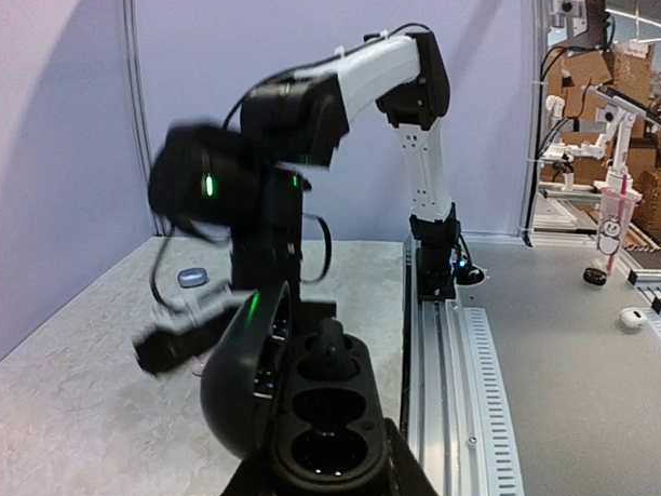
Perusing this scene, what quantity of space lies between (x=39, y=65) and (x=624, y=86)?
429.3 centimetres

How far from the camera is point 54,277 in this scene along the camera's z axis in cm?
65.0

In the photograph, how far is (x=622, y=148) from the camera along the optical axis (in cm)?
101.2

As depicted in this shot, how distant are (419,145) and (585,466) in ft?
1.542

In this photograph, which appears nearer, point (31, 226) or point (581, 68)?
point (31, 226)

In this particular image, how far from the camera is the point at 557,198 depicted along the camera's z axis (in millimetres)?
1096

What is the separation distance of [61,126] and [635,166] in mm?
4453

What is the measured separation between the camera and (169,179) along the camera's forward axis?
22.2cm

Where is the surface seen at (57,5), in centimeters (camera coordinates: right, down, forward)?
(-61.4, -54.5, 54.3)

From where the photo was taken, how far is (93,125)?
742 millimetres

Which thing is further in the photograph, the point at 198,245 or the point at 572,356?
the point at 198,245

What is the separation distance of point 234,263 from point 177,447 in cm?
26.9

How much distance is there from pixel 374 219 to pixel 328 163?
0.636m

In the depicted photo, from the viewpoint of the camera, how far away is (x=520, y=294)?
2.048 feet

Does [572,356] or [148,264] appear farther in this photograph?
[148,264]

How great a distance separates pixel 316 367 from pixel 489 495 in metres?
0.346

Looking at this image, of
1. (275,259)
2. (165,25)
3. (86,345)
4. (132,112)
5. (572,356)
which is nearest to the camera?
(275,259)

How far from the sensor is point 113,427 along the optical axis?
1.273 feet

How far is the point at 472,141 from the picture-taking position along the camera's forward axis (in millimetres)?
783

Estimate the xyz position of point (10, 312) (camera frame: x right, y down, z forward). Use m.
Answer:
(-0.632, 0.129, 0.527)

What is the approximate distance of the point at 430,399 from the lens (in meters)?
0.429

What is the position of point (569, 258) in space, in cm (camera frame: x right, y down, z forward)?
(55.4, 2.6, 73.0)

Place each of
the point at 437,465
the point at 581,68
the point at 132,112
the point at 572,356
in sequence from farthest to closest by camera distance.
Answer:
the point at 581,68 > the point at 132,112 > the point at 572,356 > the point at 437,465
